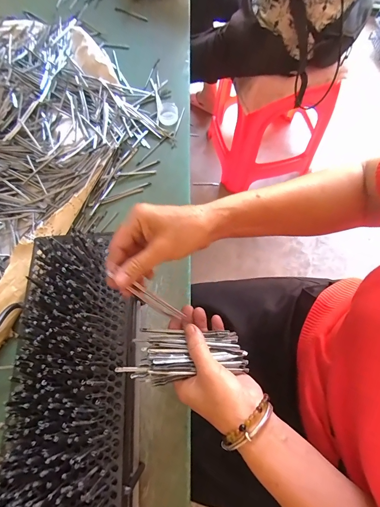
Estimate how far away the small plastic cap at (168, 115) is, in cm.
56.9
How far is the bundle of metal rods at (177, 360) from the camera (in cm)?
31.1
